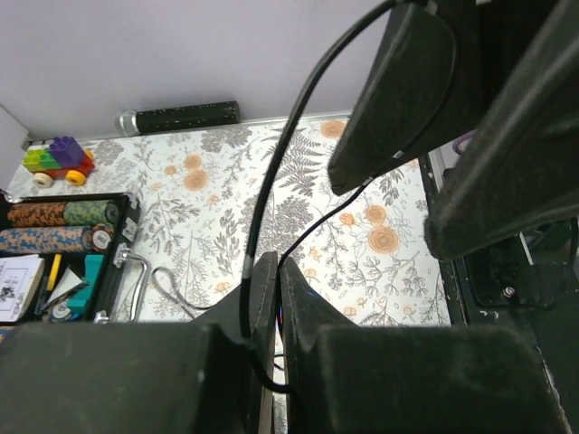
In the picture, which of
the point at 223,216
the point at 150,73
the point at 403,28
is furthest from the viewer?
the point at 150,73

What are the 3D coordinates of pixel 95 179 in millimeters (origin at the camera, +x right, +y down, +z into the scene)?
(-321, -70, 605)

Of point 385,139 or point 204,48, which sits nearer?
point 385,139

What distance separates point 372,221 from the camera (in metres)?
0.482

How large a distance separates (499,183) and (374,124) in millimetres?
64

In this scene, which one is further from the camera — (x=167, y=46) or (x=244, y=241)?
(x=167, y=46)

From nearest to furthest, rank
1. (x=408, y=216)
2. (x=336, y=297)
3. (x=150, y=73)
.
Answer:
(x=336, y=297), (x=408, y=216), (x=150, y=73)

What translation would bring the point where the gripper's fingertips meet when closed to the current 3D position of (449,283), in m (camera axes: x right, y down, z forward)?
(0.202, 0.058, 0.275)

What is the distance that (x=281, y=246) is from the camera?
0.483 metres

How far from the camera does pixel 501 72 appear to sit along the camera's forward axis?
138 mm

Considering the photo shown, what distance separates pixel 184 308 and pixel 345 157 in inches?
14.94

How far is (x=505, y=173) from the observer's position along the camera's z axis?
0.081 m

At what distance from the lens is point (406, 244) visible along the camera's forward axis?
0.458 meters

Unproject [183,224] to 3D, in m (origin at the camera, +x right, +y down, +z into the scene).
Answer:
(-0.147, 0.007, 0.527)

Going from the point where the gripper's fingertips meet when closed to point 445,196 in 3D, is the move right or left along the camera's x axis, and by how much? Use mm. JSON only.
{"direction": "right", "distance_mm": 41}

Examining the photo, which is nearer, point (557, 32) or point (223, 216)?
point (557, 32)

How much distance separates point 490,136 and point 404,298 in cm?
37.3

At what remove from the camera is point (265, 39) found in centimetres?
53.6

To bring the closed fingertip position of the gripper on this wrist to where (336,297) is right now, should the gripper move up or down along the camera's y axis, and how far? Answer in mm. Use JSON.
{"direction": "down", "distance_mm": 77}

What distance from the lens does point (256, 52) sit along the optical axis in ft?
1.822

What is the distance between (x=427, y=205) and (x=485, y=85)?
14.02 inches

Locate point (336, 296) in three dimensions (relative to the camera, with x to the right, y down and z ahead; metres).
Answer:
(0.066, 0.093, 0.437)

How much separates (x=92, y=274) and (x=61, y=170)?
22.9cm

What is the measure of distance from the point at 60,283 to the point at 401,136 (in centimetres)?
50.1

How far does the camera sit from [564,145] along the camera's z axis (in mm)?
83

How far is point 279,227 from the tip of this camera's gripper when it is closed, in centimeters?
35.1

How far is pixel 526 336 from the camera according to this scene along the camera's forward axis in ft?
1.252
